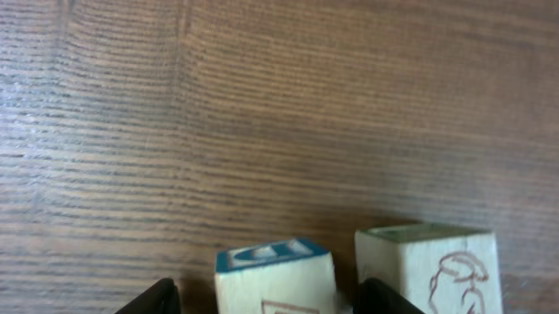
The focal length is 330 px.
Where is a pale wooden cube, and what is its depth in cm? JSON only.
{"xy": [275, 284], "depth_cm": 7.9}
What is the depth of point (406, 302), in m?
0.08
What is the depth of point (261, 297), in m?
0.08
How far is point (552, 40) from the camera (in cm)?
12.8
